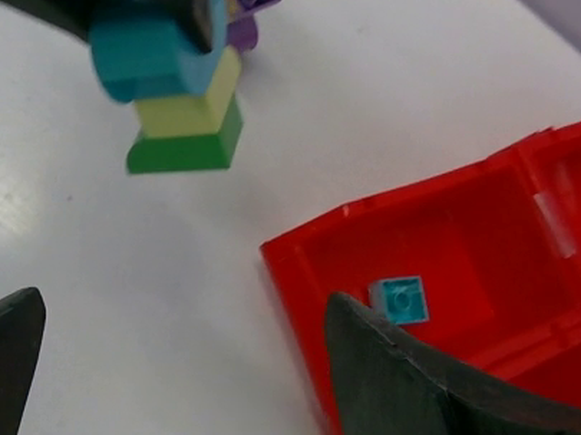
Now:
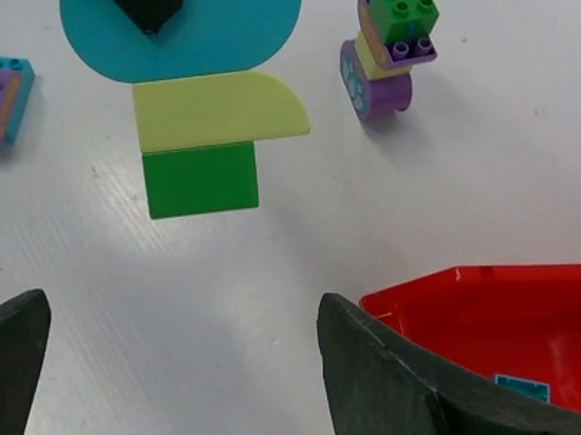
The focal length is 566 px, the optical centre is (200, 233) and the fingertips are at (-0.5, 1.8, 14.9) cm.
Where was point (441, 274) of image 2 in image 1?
[332, 213]
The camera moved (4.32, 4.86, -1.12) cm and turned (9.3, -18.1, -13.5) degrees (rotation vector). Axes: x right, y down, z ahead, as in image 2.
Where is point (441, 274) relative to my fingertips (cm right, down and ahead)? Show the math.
Same point in image 1: (332, 213)
Lens distortion: small
With the camera's turn undone = (332, 213) rotated by (-9.3, 18.1, 13.5) degrees = (534, 369)
Shift in y = 369 - 274 = 95 px
Pixels from centre = 369 - 233 = 136 px
Depth = (focal length · move down - pixels from centre · move ahead) / shift = (566 · 4.86 - 136 · (-1.12)) / 95 = (2750.76 - (-152.32)) / 95 = 2903.08 / 95 = 30.6 cm
Right of the camera = (x - centre x) · depth / focal length = (441 - 200) · 30.6 / 566 = 13.0 cm
Down from the camera = (y - centre y) · depth / focal length = (274 - 233) · 30.6 / 566 = 2.2 cm
From the fingertips = (right, down, depth) - fingertips = (13.0, 2.2, 30.6) - (-0.5, 1.8, 14.9) = (13.5, 0.4, 15.7) cm
Between the fingers? no
